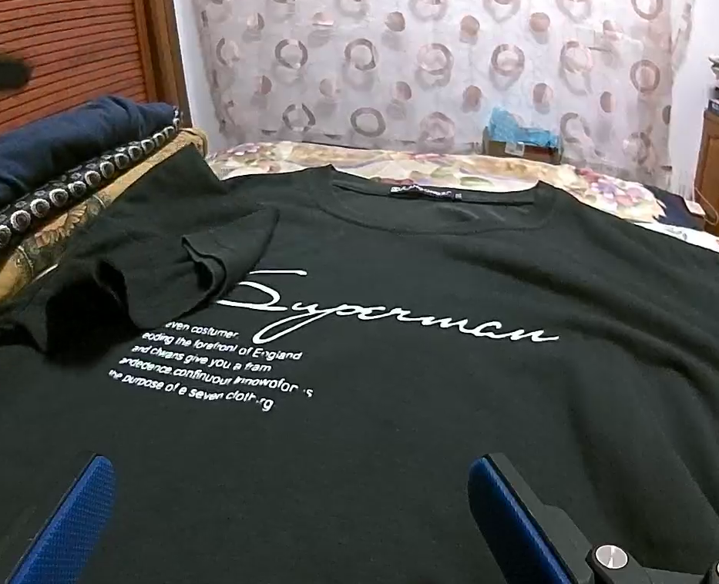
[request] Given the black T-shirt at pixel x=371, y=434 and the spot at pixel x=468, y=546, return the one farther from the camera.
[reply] the black T-shirt at pixel x=371, y=434
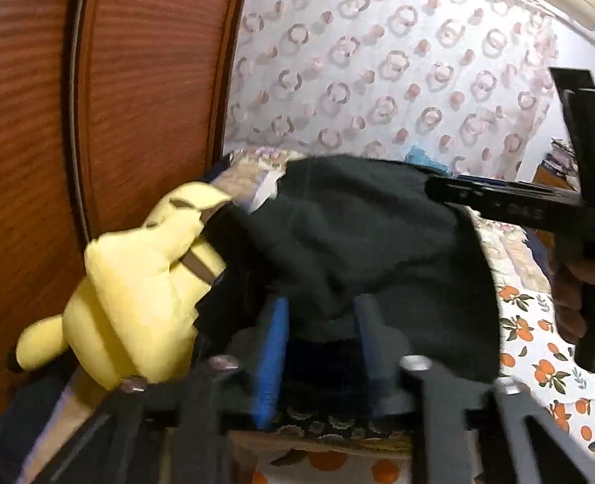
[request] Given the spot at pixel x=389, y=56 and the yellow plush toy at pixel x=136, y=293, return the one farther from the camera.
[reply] the spot at pixel x=389, y=56
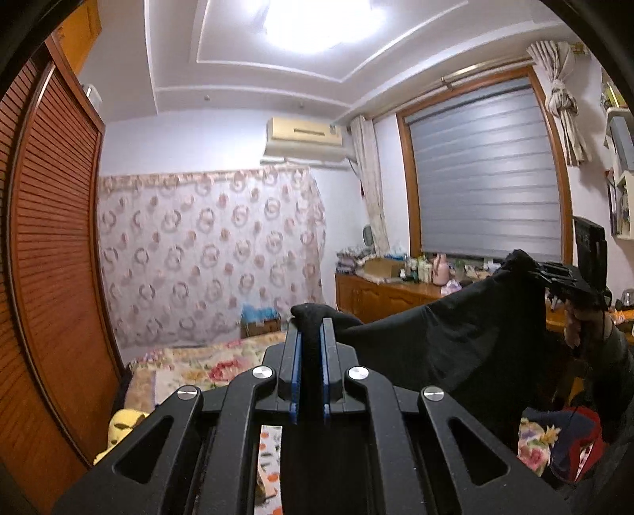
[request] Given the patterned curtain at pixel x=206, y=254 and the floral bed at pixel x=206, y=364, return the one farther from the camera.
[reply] the patterned curtain
